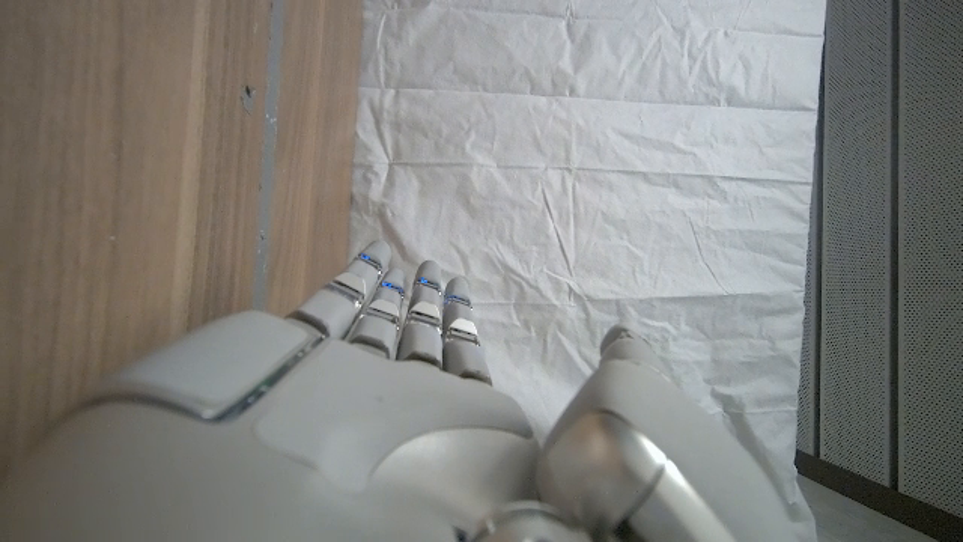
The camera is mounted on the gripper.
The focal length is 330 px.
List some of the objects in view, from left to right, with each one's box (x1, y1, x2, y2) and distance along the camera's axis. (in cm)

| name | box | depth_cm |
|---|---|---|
| wooden panel | [266, 0, 363, 313] | 34.6 |
| white wrinkled cloth | [351, 0, 825, 540] | 55.6 |
| gray perforated panel | [819, 0, 892, 485] | 109.9 |

